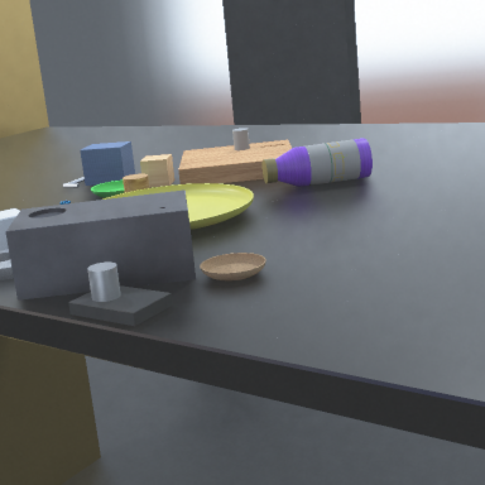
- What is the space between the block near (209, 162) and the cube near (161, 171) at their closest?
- approx. 1 centimetre
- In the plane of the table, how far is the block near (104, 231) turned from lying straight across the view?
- approx. 6 deg
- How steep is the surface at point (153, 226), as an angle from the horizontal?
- approx. 90 deg
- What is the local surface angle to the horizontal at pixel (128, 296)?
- approx. 0 deg
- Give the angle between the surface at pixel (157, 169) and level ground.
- approx. 90 deg
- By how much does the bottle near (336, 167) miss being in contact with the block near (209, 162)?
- approx. 4 centimetres
